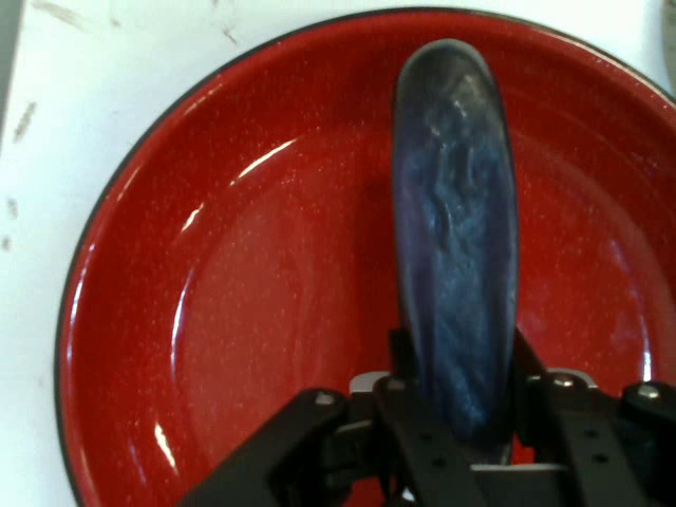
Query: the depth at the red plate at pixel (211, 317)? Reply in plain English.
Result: The depth of the red plate at pixel (211, 317) is 25.2 centimetres.
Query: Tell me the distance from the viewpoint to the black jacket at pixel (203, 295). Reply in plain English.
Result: No black jacket in view, so I can't say.
